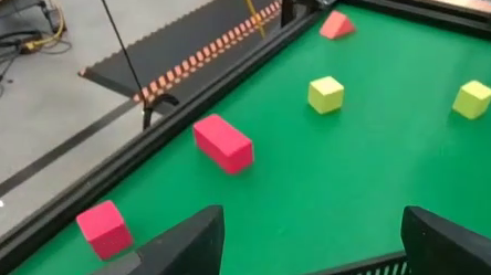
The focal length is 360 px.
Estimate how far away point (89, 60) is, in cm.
213.0
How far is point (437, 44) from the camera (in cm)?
55.7
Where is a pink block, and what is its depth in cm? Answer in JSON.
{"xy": [100, 221], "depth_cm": 28.9}
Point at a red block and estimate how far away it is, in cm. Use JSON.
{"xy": [223, 143], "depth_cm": 35.7}
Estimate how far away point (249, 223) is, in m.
0.325
